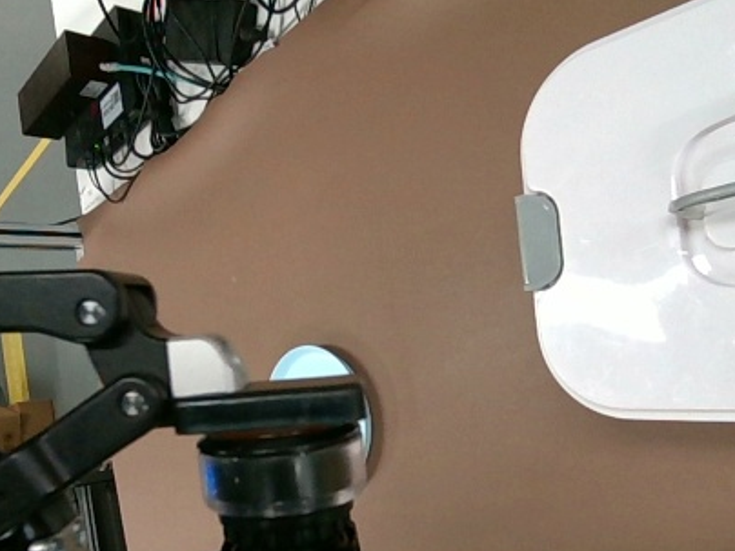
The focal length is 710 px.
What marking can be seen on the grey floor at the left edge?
Yellow stripes
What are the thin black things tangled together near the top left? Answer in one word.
Cables
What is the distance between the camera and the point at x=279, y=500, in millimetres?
From the viewpoint of this photo, the point at x=279, y=500 is 126 mm away.
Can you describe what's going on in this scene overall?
A camera looks down on a brown surface, with a black jointed gripper reaching in from the lower left over a pale blue round object. A white lidded container with a grey latch and handle sits on the right. Black boxes and a tangle of cables are at the top left, beside a grey floor.
